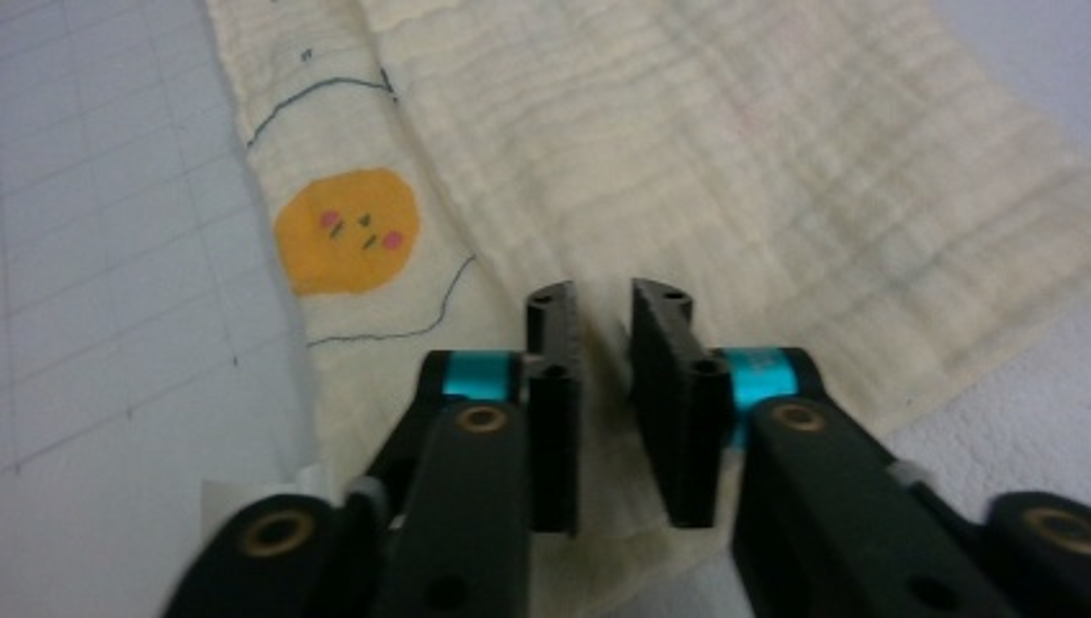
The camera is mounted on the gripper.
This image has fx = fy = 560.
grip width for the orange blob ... 1.3 in
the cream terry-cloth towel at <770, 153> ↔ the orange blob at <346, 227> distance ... 4.0 in
